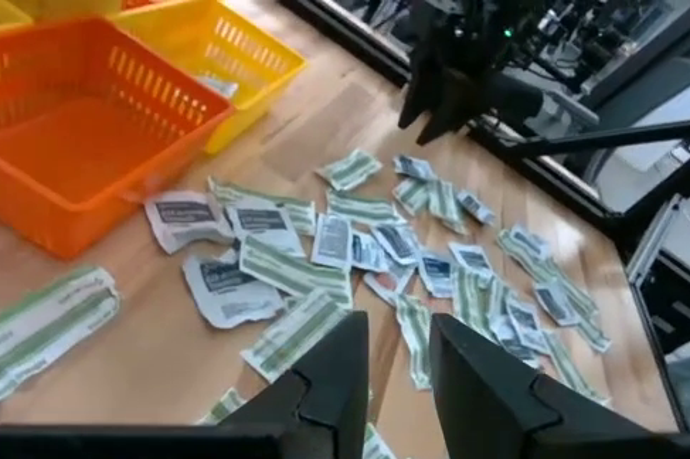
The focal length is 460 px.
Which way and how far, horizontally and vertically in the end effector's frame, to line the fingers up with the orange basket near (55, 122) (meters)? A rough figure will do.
Move 0.21 m to the left and 0.04 m up.
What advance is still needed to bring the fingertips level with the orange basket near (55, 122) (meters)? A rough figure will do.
Still 0.22 m.
